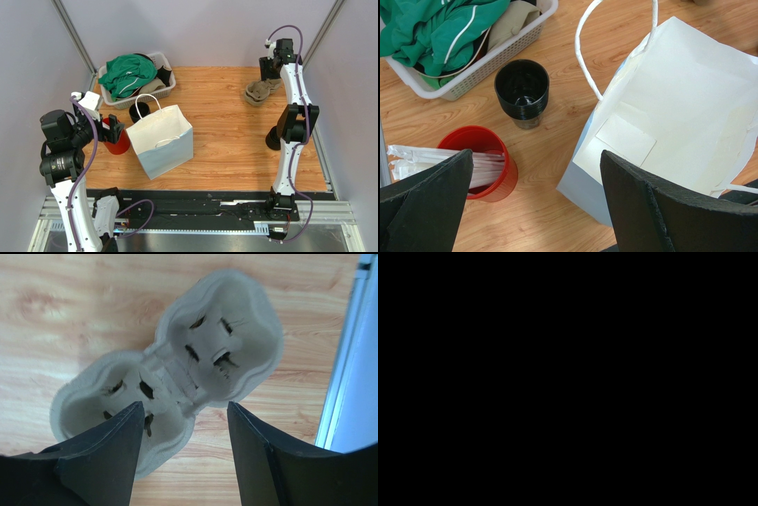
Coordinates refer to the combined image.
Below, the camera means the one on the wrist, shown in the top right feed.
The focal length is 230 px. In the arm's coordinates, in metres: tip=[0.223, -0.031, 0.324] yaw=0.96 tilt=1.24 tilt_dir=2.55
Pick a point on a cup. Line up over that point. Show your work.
Cup: at (522, 93)
Going straight down, the gripper lands at: (542, 195)
Gap right in the image: about -0.039 m
Gap up in the image: about 0.185 m
Image right, in the arm's axes = (cos(yaw), sin(yaw)) = (cos(0.96), sin(0.96)) = (0.574, 0.819)
Image up, in the arm's axes = (-sin(yaw), cos(yaw)) = (-0.819, 0.574)
Move = gap right * image right + gap up * image up = -0.039 * (0.574, 0.819) + 0.185 * (-0.819, 0.574) = (-0.174, 0.074) m
New position = tip + move = (0.223, -0.031) + (-0.174, 0.074) = (0.049, 0.043) m
Length of the move = sqrt((-0.174)^2 + 0.074^2) = 0.189 m
Lined up before the move (within 0.02 m)? 0.189 >= 0.02, so no
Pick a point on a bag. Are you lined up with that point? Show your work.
Bag: at (678, 121)
Going straight down, the gripper lands at: (542, 195)
Gap right in the image: about 0.227 m
Gap up in the image: about 0.111 m
Image right, in the arm's axes = (cos(yaw), sin(yaw)) = (cos(0.96), sin(0.96)) = (0.574, 0.819)
Image up, in the arm's axes = (-sin(yaw), cos(yaw)) = (-0.819, 0.574)
Move = gap right * image right + gap up * image up = 0.227 * (0.574, 0.819) + 0.111 * (-0.819, 0.574) = (0.039, 0.250) m
New position = tip + move = (0.223, -0.031) + (0.039, 0.250) = (0.262, 0.219) m
Length of the move = sqrt(0.039^2 + 0.250^2) = 0.253 m
Lined up (within 0.02 m)? 0.253 >= 0.02, so no
